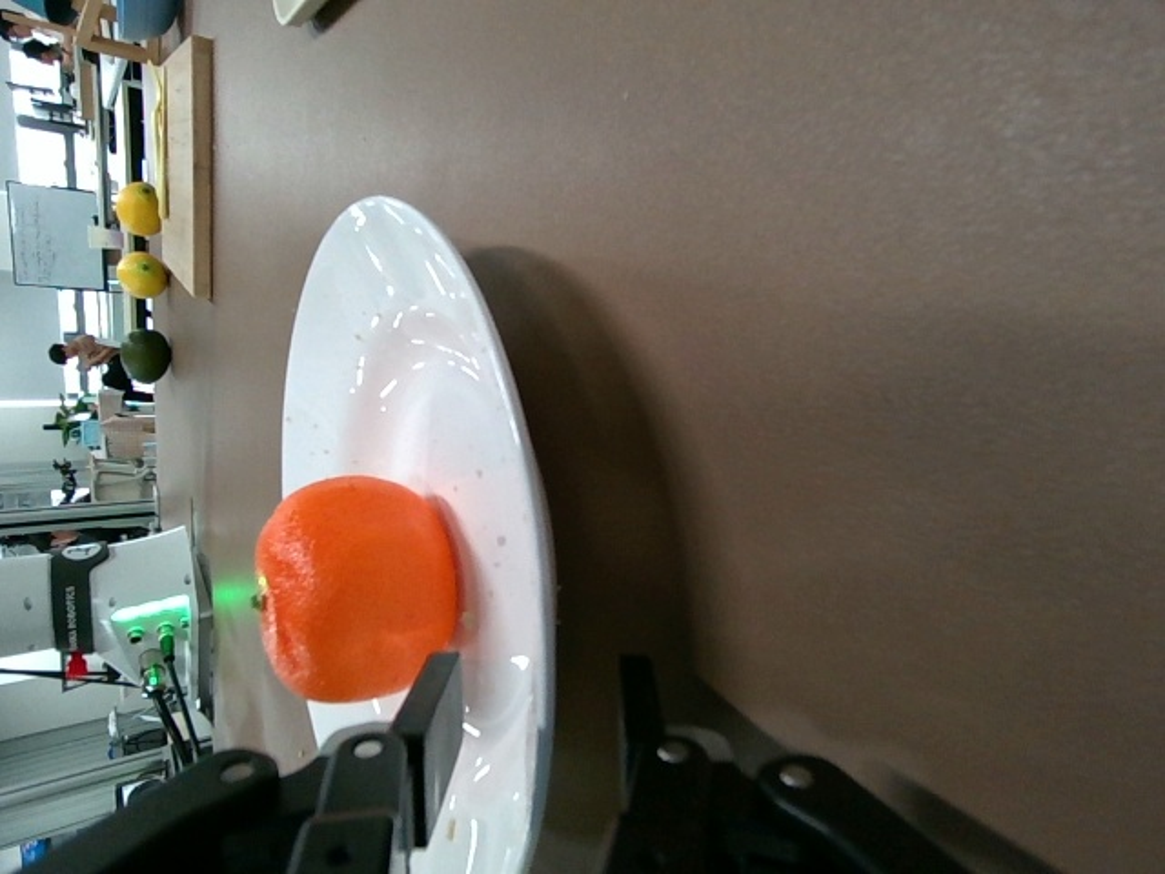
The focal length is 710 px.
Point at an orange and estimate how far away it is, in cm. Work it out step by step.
Pixel: (354, 554)
Opposite edges: (348, 475), (366, 697)
Span in the image = sqrt((366 - 348)^2 + (697 - 475)^2) = 223 px
Real span: about 7.0 cm
Distance = focal length * real span / span in the image = 710 * 7.0 / 223 = 22.3 cm
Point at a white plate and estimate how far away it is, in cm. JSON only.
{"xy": [397, 392], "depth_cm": 27.0}
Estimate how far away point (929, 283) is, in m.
0.109
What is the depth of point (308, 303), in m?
0.273
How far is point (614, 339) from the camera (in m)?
0.173
